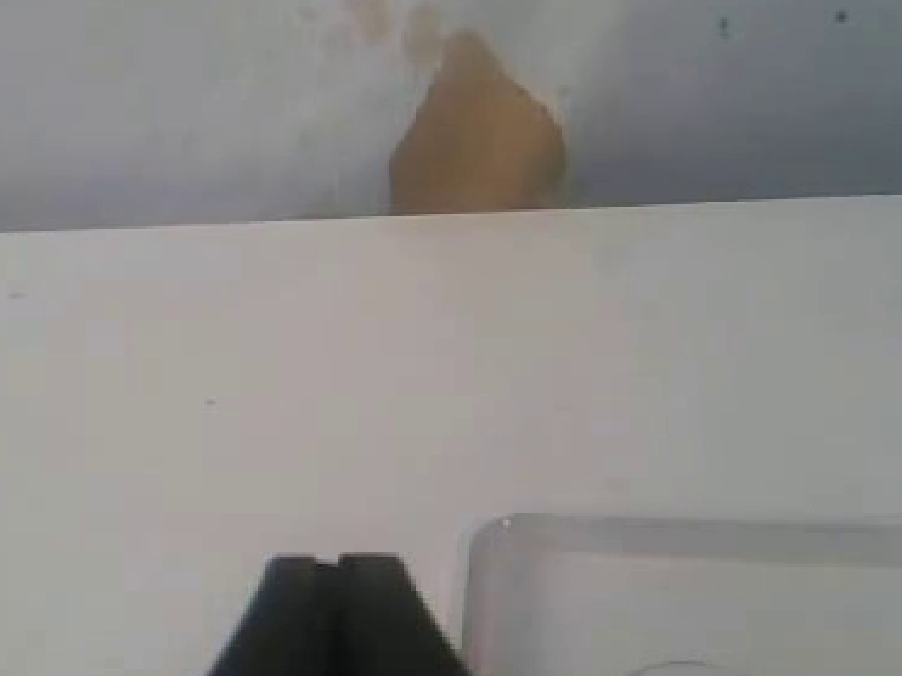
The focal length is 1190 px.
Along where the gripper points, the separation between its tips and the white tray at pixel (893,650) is 21.1 cm.
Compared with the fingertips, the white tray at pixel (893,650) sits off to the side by 17.7 cm right.
